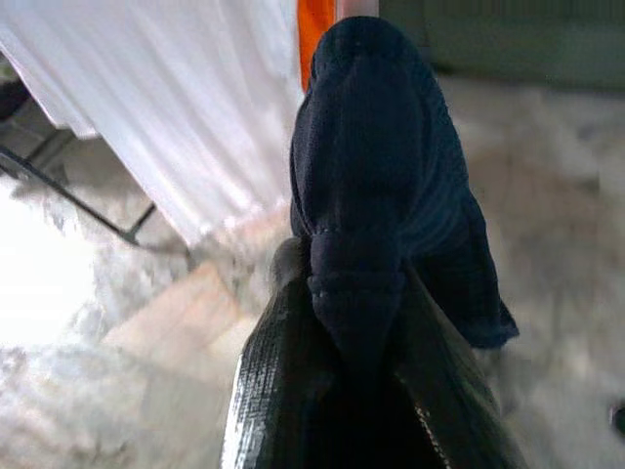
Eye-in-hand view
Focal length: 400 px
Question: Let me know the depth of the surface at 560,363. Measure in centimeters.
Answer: 69.8

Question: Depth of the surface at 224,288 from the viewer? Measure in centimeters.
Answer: 96.3

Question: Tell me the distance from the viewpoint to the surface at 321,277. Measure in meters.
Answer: 0.064

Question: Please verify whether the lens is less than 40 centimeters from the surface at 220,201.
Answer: No.

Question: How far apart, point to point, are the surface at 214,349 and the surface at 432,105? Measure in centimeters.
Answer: 89.4

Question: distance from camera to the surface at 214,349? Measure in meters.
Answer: 0.886

